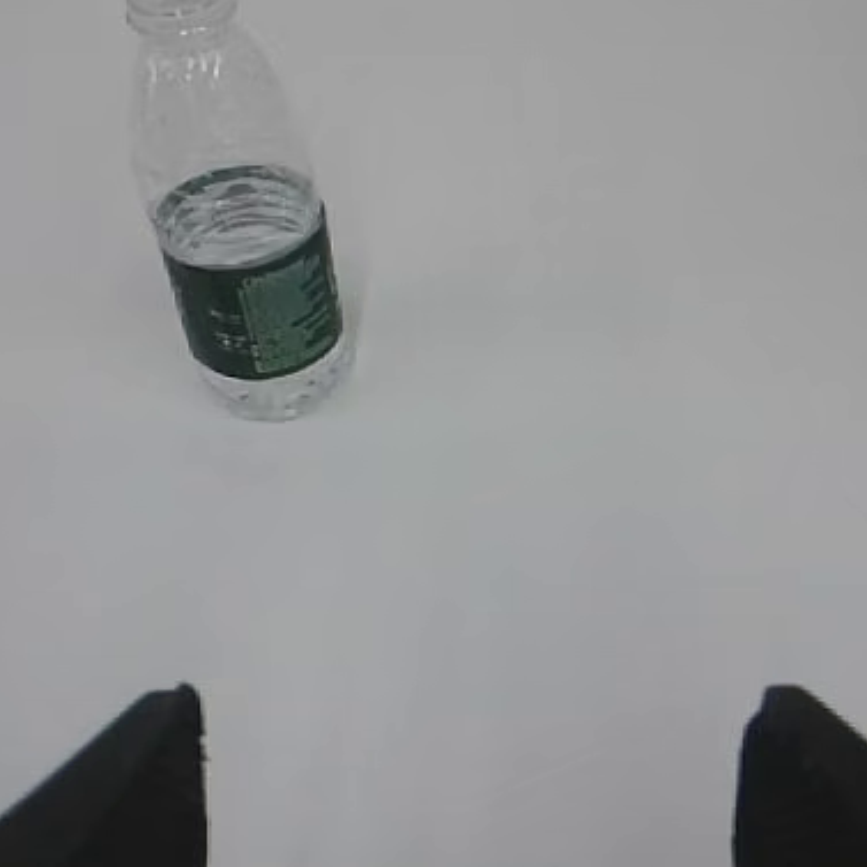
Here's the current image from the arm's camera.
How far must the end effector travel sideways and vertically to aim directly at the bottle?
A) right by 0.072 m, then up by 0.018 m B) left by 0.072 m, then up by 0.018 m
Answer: B
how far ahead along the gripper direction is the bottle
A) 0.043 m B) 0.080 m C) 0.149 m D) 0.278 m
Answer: D
